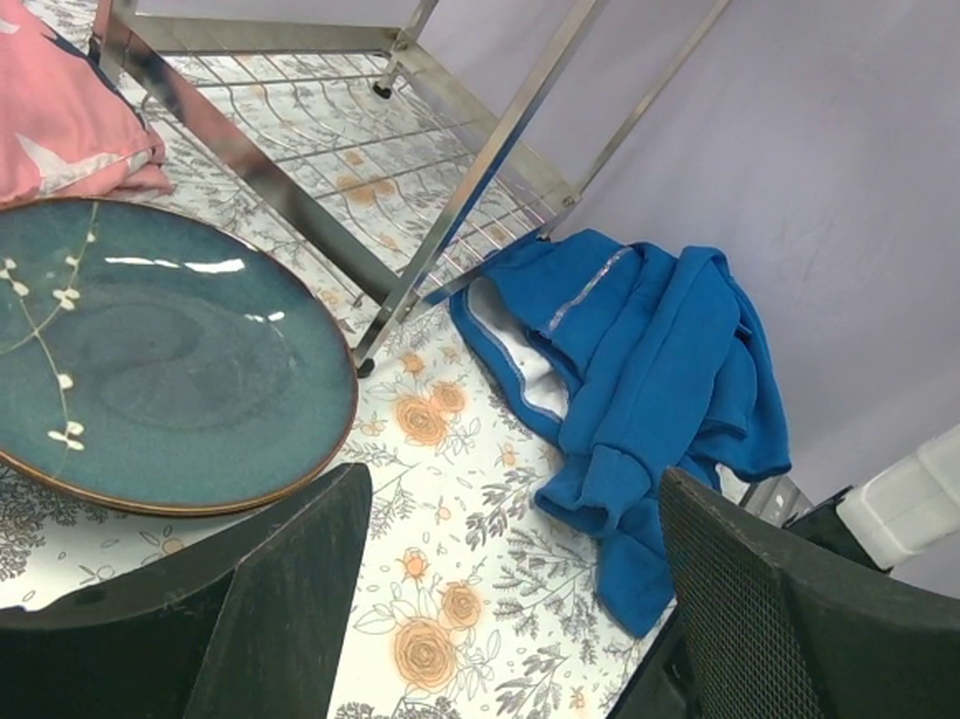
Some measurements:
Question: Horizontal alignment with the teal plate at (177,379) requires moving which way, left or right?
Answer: left

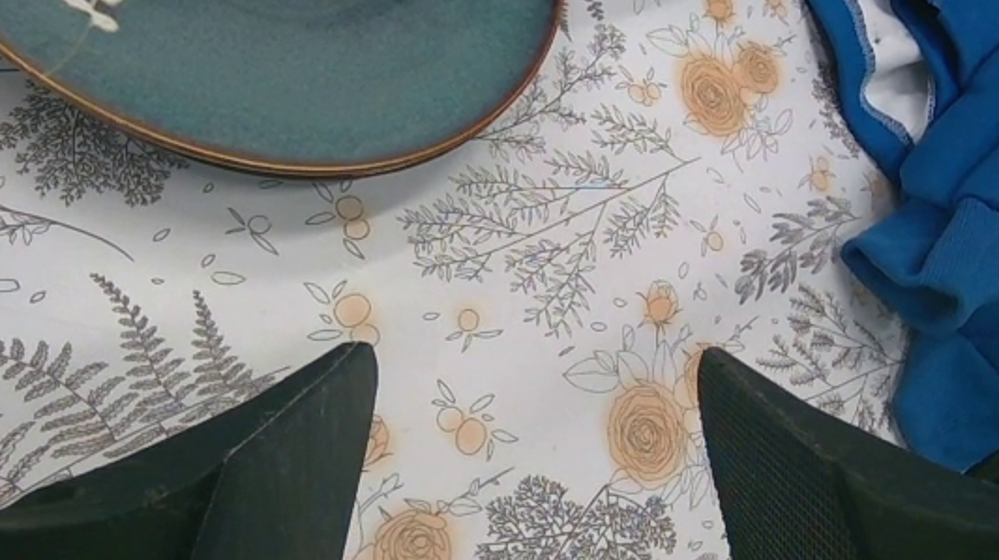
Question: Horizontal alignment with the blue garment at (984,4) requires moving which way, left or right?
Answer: right

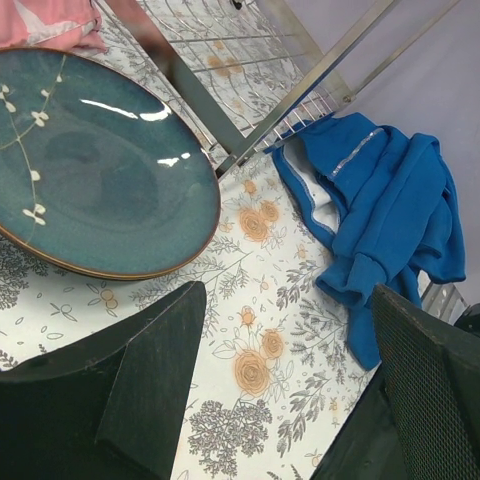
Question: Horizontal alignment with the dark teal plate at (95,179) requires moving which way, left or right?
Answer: left

